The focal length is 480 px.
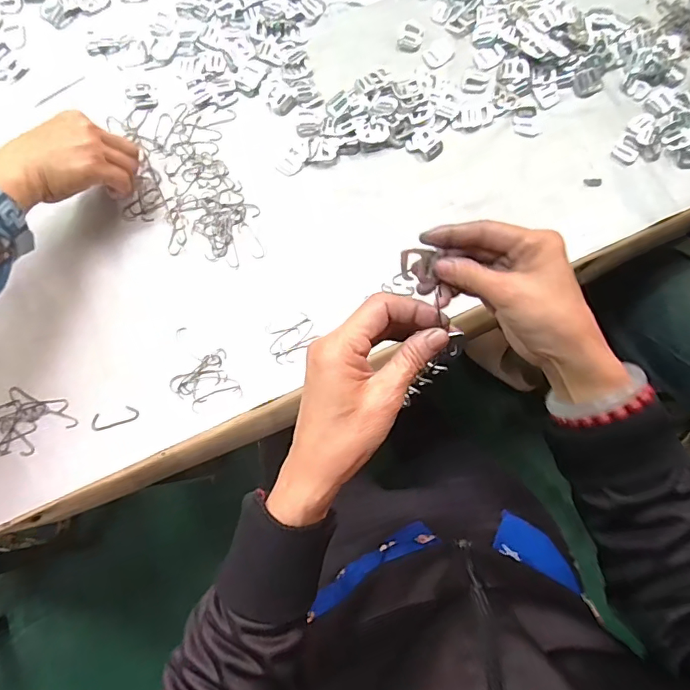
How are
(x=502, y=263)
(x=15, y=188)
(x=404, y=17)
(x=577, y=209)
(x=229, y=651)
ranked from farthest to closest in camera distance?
(x=404, y=17), (x=577, y=209), (x=15, y=188), (x=502, y=263), (x=229, y=651)

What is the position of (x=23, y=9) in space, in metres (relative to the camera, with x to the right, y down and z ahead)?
(-0.369, -0.386, 0.552)

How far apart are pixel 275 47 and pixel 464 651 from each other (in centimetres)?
59.6

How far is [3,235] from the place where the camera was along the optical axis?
0.39 meters

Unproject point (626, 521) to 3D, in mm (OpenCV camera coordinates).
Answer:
(185, 116, 316)

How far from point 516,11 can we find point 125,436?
0.63m

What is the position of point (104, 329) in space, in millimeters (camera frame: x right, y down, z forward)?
(-235, -15, 469)

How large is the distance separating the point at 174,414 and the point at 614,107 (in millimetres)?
578

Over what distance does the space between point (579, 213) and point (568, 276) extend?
0.25 metres

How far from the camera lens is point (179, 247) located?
0.49 meters

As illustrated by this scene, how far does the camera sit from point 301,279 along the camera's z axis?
48.9 cm

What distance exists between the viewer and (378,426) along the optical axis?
0.874 ft

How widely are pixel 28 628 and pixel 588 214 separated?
1.41 meters

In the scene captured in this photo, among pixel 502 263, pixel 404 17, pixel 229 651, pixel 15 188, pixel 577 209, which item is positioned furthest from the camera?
pixel 404 17

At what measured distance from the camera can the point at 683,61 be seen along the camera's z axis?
1.820ft

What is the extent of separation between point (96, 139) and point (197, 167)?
105 mm

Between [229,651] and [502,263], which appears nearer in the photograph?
[229,651]

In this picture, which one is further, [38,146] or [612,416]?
[38,146]

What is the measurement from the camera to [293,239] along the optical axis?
0.50 m

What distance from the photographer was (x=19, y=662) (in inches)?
43.68

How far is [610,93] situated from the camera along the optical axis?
1.782 ft

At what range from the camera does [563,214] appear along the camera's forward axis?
506 millimetres
